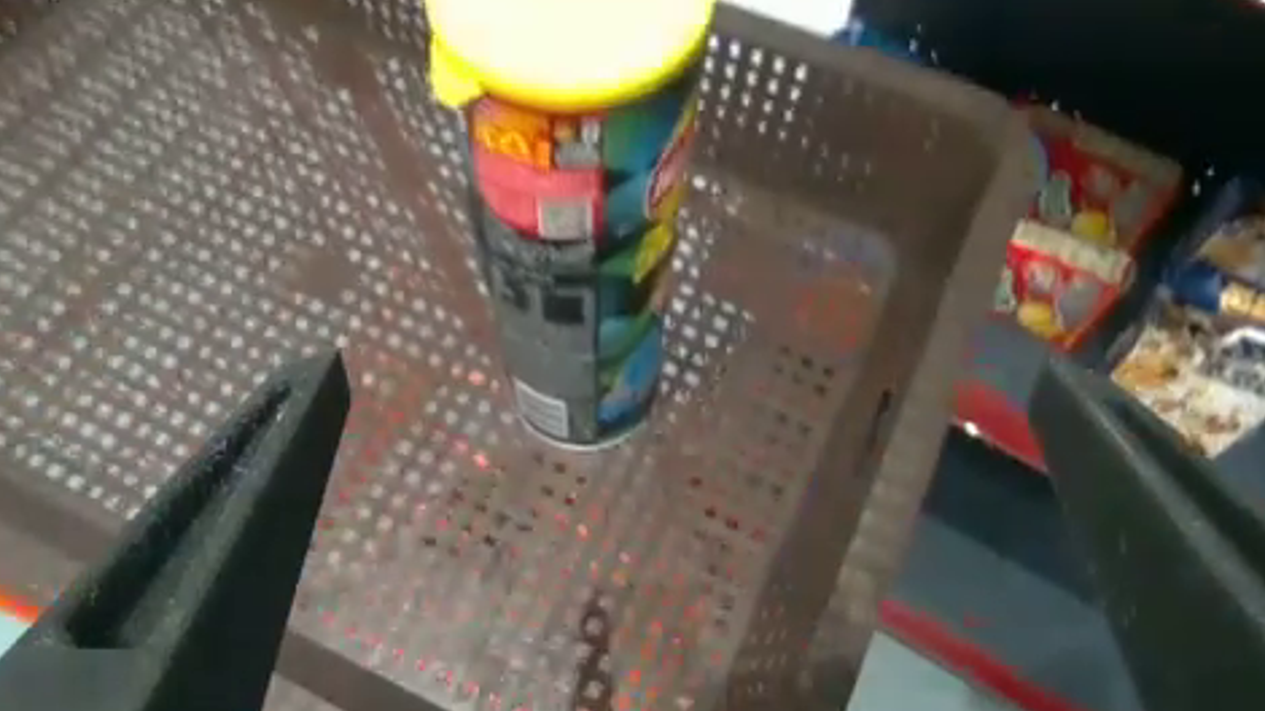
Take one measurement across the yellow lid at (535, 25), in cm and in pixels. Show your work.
True size ≈ 6.8 cm
Opposite edges: (431, 25), (706, 25)
Size in pixels = 706 - 431 = 275 px
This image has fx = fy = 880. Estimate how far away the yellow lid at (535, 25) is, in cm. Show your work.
Depth = focal length × true size / size in pixels = 880 × 6.8 / 275 = 21.8 cm
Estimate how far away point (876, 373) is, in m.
0.409
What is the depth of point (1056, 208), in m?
0.774
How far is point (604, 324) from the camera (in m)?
0.300
